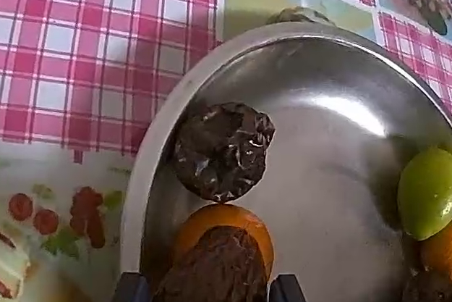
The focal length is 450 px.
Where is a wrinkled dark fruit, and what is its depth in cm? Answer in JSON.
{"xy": [222, 143], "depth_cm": 15.6}
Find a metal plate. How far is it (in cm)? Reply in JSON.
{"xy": [350, 114], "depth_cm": 23.7}
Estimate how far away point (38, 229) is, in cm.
15.5
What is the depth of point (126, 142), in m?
0.180
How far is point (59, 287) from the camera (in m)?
0.153
